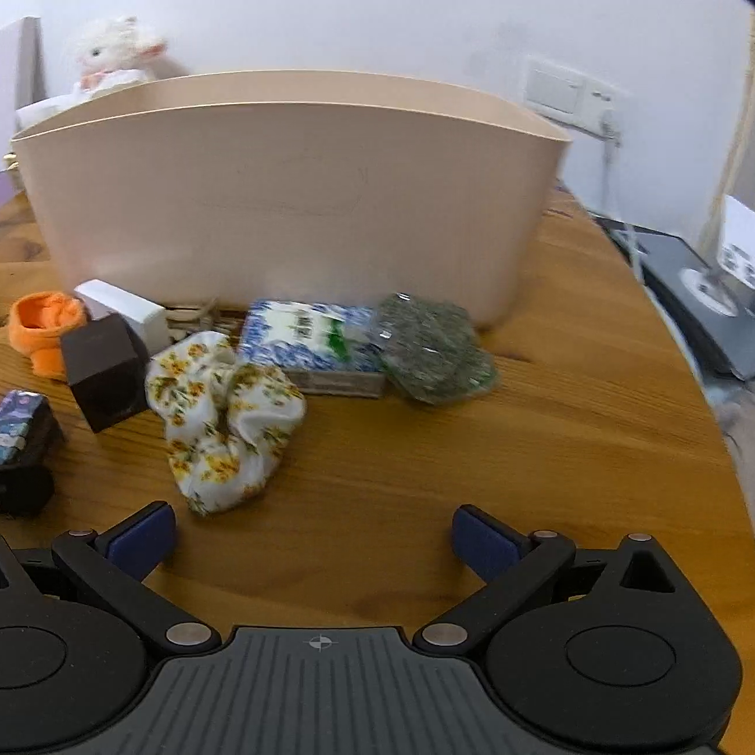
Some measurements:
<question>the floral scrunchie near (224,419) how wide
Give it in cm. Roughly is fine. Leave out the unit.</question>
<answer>5</answer>
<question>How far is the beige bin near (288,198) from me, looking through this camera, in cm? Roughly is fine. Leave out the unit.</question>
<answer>17</answer>
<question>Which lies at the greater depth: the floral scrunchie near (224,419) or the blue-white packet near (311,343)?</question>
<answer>blue-white packet</answer>
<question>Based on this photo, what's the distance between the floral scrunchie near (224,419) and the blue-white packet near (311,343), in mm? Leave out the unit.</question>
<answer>53</answer>
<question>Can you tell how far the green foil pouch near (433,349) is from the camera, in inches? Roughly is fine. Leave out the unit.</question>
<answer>7</answer>
